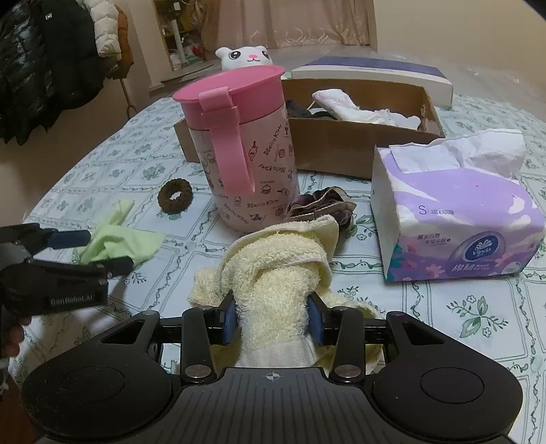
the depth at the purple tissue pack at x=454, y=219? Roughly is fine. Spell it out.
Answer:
twelve centimetres
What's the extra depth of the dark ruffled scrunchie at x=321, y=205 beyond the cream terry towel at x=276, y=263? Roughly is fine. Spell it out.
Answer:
six centimetres
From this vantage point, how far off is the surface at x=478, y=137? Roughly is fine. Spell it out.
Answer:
fourteen centimetres
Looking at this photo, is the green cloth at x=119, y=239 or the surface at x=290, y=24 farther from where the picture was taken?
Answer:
the surface at x=290, y=24
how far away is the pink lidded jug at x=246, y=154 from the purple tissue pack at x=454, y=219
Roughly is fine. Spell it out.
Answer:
fifteen centimetres
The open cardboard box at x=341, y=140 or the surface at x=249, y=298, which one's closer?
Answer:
the surface at x=249, y=298
